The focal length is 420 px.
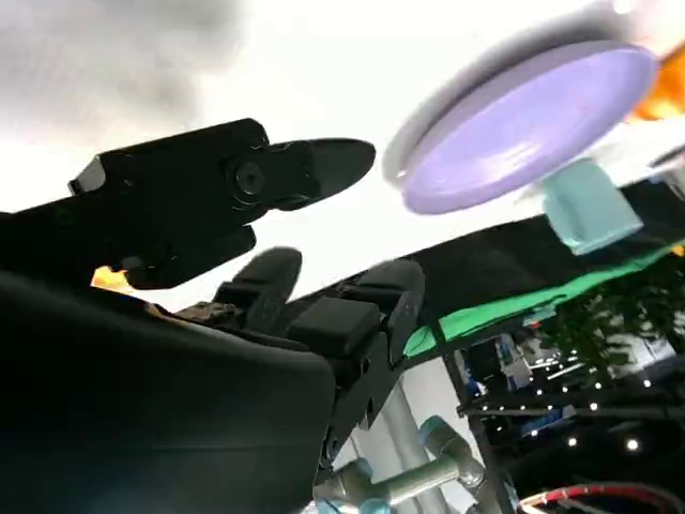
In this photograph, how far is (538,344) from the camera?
4.325 meters

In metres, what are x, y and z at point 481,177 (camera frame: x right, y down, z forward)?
(0.130, -0.079, 0.394)

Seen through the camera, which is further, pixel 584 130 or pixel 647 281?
pixel 647 281

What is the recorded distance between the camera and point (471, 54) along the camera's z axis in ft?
0.783

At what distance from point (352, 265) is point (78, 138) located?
399 mm

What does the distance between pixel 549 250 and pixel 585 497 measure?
462.8 centimetres

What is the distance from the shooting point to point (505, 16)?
22.1cm

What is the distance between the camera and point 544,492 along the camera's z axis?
4.534 meters

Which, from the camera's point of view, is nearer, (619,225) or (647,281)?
(619,225)

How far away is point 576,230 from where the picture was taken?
0.472m

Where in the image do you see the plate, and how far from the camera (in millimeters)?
(526, 129), 349 millimeters

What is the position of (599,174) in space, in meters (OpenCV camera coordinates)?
(0.298, -0.101, 0.482)

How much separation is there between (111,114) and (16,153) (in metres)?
0.048

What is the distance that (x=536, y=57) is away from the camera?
0.242 m

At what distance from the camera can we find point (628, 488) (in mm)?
4032

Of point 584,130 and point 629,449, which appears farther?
point 629,449

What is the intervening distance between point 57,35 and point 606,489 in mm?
5438

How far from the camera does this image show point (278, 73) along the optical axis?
199 mm
